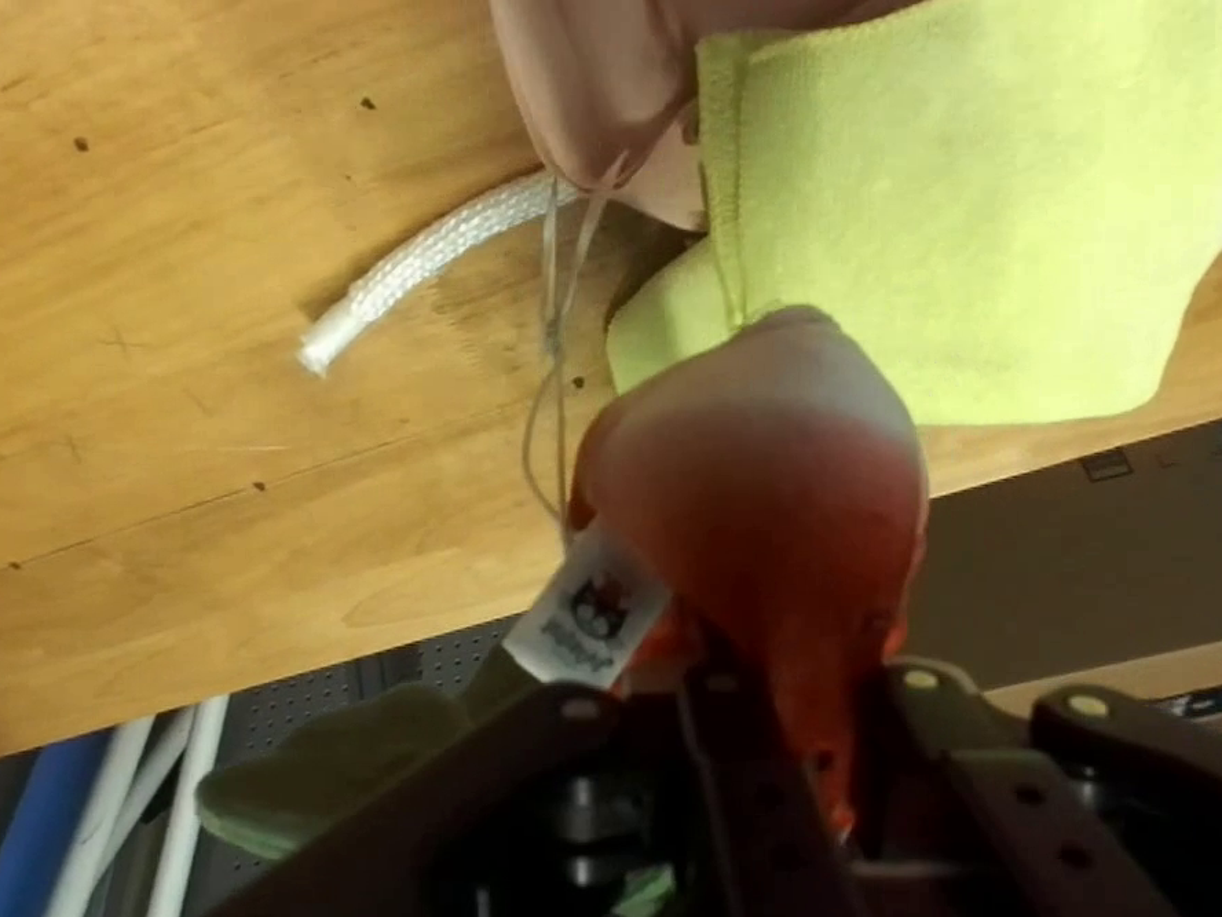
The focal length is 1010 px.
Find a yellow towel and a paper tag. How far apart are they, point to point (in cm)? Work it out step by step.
Yellow towel: pixel (970, 153), depth ≈ 27.4 cm
Paper tag: pixel (580, 631), depth ≈ 15.2 cm
Gap in the image plane ≈ 15.6 cm
Depth gap = 27.4 − 15.2 = 12.2 cm
Distance = √(gap in the image plane² + depth gap²) = √(15.6² + 12.2²) = 19.8 cm
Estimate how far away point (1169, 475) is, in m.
1.022
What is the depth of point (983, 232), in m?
0.290
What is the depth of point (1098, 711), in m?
0.120
